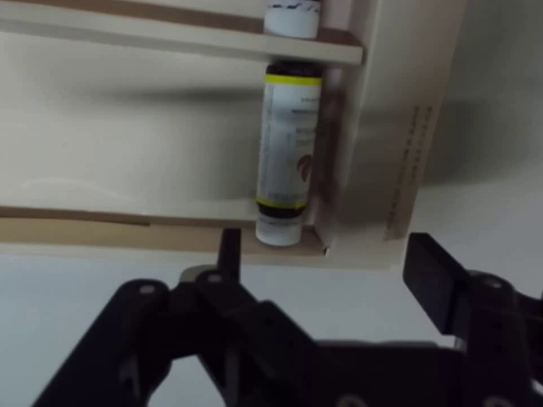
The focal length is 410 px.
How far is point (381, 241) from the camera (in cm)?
18.2
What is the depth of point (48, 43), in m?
0.17
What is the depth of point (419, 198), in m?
0.21
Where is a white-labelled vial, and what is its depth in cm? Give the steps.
Position in the image: (288, 136)
Edge pixels: (275, 246), (295, 61)
Span in pixels = √((295 − 275)² + (246 − 61)²) = 186 px
Real span ≈ 7.8 cm
Depth = focal length × real span / span in pixels = 410 × 7.8 / 186 = 17.2 cm
